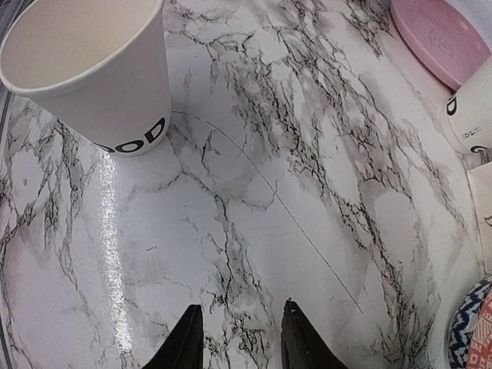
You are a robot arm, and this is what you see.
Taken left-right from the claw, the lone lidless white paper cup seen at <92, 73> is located 5.4 centimetres to the left.
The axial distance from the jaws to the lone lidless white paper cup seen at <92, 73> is 2.8 centimetres.
